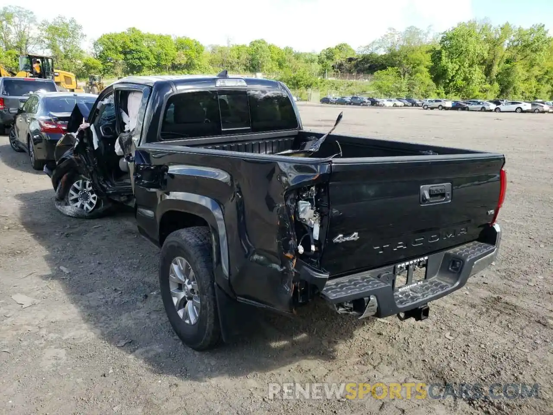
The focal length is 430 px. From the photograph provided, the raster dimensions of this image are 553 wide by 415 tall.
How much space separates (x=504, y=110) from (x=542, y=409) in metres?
54.7

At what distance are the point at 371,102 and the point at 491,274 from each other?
60895mm

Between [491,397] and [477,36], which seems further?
[477,36]

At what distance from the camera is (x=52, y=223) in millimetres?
6160

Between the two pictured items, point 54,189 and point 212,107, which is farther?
point 54,189

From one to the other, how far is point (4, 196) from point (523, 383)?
803 cm

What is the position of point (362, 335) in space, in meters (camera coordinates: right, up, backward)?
(0.70, -1.04, -3.47)

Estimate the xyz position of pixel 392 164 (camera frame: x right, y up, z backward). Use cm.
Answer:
(70, 26, -257)

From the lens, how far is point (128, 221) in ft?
20.8

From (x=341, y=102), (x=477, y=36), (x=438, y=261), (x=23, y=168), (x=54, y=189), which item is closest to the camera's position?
(x=438, y=261)

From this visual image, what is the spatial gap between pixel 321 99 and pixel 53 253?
2726 inches

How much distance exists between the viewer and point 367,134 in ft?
60.6

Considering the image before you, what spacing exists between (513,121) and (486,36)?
58.9 metres

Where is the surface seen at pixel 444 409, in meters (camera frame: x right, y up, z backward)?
(1.04, -1.25, -2.65)

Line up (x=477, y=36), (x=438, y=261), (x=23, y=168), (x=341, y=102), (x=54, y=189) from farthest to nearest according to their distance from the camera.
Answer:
(x=477, y=36) > (x=341, y=102) > (x=23, y=168) > (x=54, y=189) > (x=438, y=261)

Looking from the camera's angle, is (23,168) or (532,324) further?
(23,168)

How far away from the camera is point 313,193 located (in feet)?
7.91

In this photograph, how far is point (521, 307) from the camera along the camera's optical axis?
386 centimetres

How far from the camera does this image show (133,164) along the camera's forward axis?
400 centimetres

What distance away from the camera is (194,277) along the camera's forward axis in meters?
3.13

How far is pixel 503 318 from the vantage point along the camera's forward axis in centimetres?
369

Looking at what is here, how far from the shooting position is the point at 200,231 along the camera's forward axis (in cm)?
323

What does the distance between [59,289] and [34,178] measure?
5.70 m
